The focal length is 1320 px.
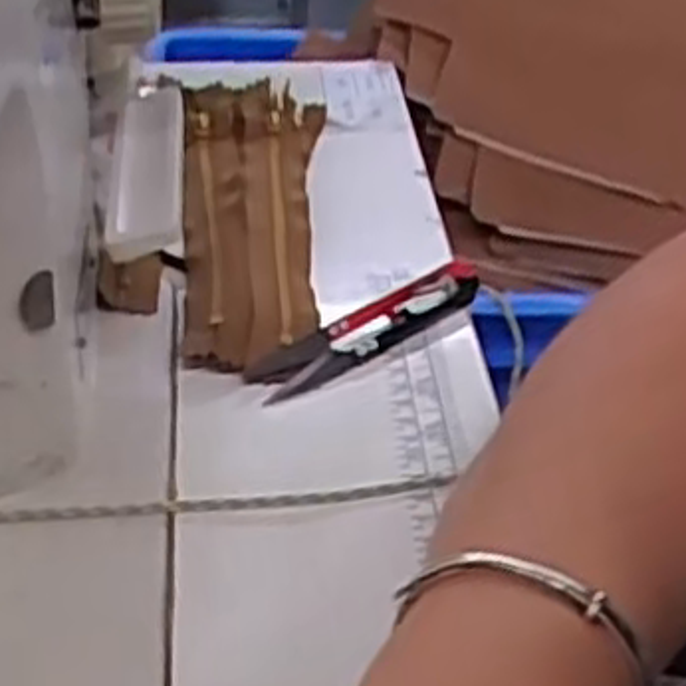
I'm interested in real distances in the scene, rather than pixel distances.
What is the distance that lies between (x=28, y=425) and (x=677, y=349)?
192 mm

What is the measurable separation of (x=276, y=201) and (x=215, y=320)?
0.093 meters

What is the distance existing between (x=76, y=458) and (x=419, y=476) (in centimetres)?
11.0

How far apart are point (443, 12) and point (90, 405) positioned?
37.5 centimetres

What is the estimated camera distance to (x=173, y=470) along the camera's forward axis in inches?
16.86

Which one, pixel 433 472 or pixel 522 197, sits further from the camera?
pixel 522 197

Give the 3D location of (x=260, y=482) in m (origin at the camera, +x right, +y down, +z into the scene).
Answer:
(-0.026, 0.043, 0.408)

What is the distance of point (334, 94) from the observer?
668mm

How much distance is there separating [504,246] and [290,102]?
14.4 cm

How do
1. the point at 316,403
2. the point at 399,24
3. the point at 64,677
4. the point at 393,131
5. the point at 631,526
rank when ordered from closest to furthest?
1. the point at 631,526
2. the point at 64,677
3. the point at 316,403
4. the point at 393,131
5. the point at 399,24

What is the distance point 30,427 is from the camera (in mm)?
399

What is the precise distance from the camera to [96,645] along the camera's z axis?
361 millimetres

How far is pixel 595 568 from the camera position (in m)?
0.310

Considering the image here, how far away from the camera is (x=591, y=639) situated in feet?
0.977

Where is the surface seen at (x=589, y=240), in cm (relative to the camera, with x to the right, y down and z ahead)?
(12.7, -5.2, 69.9)

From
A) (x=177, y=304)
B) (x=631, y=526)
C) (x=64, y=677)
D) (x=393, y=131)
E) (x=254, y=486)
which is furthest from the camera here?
(x=393, y=131)

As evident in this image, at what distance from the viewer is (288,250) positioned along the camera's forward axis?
20.32 inches

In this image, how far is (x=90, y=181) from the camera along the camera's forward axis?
498 mm

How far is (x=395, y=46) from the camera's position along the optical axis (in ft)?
2.280

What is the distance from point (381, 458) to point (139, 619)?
0.334ft

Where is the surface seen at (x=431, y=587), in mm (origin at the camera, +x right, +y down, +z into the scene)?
(21, 59, 317)

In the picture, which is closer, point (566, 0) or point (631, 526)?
point (631, 526)
